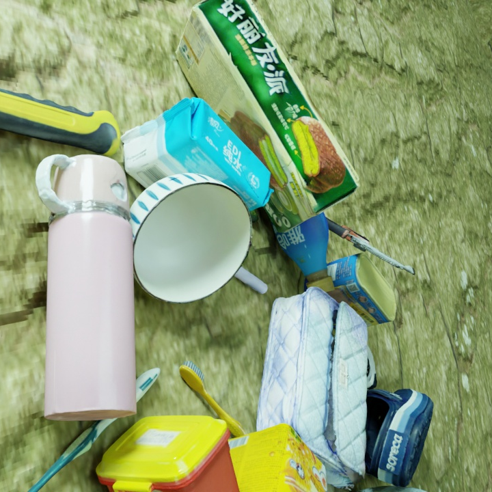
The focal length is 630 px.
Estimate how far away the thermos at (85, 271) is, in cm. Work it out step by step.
Edges: (82, 154), (92, 419)
Physical span across the view: about 19.9 cm
Span in pixels = sqrt((92 - 82)^2 + (419 - 154)^2) = 265 px
Distance from the camera = focal length * physical span / span in pixels = 630 * 19.9 / 265 = 47.3 cm
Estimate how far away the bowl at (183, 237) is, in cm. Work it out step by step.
Edges: (188, 172), (188, 302)
Physical span across the view: about 11.6 cm
Span in pixels = 302 - 172 = 130 px
Distance from the camera = focal length * physical span / span in pixels = 630 * 11.6 / 130 = 56.2 cm
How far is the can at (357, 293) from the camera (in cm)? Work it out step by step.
Edges: (340, 258), (390, 322)
Physical span across the view: about 10.2 cm
Span in pixels = sqrt((390 - 340)^2 + (322 - 258)^2) = 81 px
Distance from the camera = focal length * physical span / span in pixels = 630 * 10.2 / 81 = 79.3 cm
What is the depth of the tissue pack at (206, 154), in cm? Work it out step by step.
Edges: (121, 138), (269, 171)
Physical span across the view: about 14.8 cm
Span in pixels = sqrt((269 - 121)^2 + (171 - 138)^2) = 152 px
Distance from the camera = focal length * physical span / span in pixels = 630 * 14.8 / 152 = 61.3 cm
